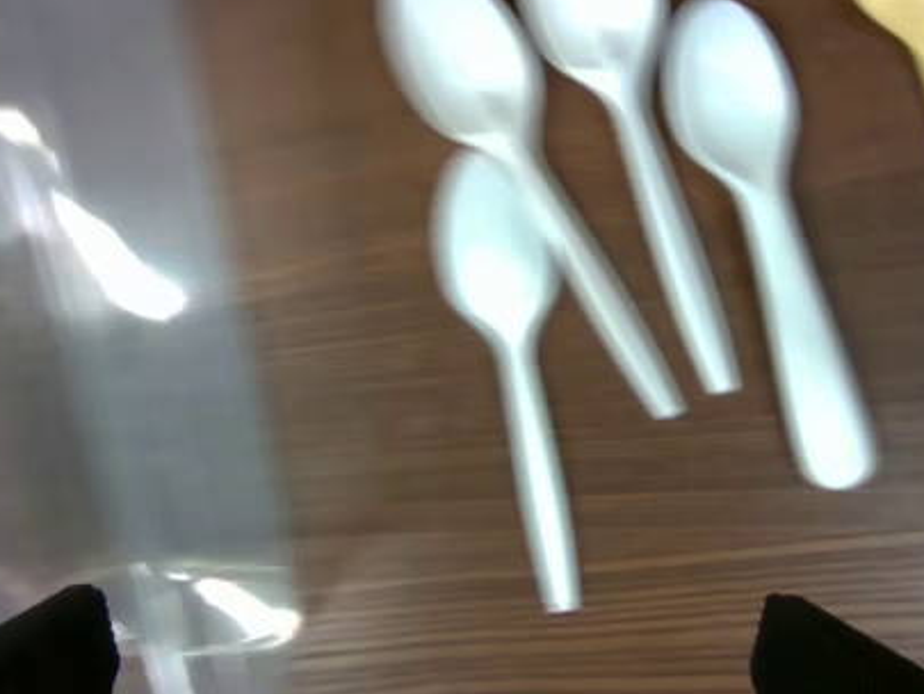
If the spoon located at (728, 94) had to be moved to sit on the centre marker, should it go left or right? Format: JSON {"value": "left"}
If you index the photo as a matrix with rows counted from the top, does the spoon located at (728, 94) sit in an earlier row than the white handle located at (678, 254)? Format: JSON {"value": "yes"}
